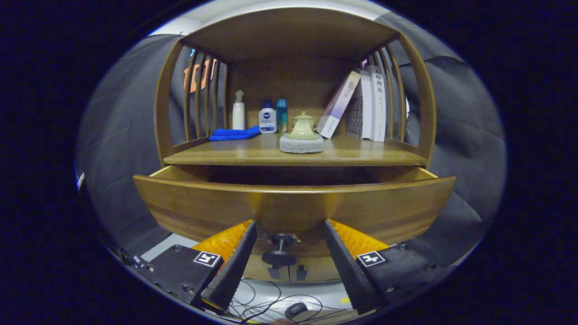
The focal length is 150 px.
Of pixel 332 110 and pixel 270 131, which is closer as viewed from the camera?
pixel 332 110

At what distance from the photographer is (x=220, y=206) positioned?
137 millimetres

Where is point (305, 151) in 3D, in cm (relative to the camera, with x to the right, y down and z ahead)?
(1.9, -2.4, 21.9)

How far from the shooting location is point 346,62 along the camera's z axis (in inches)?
16.02

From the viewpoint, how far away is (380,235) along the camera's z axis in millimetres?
147

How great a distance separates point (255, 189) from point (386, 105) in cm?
41.2

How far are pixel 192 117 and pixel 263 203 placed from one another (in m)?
0.383

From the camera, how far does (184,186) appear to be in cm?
13.1

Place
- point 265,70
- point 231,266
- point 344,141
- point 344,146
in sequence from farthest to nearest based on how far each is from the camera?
point 265,70 → point 344,141 → point 344,146 → point 231,266

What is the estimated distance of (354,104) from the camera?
1.286 ft

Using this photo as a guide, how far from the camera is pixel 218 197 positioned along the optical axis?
132mm

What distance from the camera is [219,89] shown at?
0.437 m

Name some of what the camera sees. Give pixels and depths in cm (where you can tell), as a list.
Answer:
- countertop (253,155): 21.8 cm
- knob (280,248)

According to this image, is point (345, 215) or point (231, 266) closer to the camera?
point (231, 266)

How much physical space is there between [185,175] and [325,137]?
0.370 meters

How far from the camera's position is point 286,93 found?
0.482 m

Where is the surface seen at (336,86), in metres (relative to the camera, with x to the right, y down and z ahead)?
(0.165, -0.343, 0.460)

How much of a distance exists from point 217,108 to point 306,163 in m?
0.462
